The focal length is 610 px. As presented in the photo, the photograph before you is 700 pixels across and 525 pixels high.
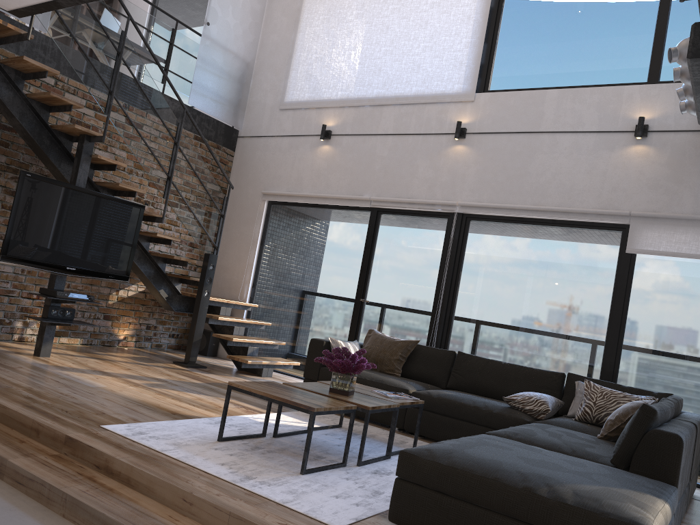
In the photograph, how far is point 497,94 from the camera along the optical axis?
610cm

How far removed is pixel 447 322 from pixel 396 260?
3.02ft

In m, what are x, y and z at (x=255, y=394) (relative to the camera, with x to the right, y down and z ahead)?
(-0.53, 0.69, 3.40)

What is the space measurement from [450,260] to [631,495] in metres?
3.88

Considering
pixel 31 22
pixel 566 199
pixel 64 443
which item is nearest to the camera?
pixel 64 443

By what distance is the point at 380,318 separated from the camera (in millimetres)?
6547

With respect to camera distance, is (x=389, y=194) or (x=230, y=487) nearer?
(x=230, y=487)

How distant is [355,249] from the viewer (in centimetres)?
683

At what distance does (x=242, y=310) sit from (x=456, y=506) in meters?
5.41

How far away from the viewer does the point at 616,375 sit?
5.19 metres

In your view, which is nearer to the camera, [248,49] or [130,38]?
[130,38]

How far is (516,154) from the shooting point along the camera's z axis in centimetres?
590

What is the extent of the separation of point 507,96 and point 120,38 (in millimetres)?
3683

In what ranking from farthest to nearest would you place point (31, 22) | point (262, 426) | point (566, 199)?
point (566, 199) > point (31, 22) > point (262, 426)

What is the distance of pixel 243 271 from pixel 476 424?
4045 millimetres

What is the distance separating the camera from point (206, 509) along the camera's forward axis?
254cm

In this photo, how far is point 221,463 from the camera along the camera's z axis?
3.08 meters

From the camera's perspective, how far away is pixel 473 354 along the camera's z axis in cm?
592

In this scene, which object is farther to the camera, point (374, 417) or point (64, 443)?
point (374, 417)

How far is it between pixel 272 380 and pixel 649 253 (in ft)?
12.6

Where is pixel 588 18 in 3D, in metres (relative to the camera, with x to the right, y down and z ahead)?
(2.27, -2.42, 5.78)

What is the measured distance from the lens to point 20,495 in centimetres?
275

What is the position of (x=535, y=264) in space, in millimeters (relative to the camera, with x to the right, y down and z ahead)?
(1752, -65, 5721)
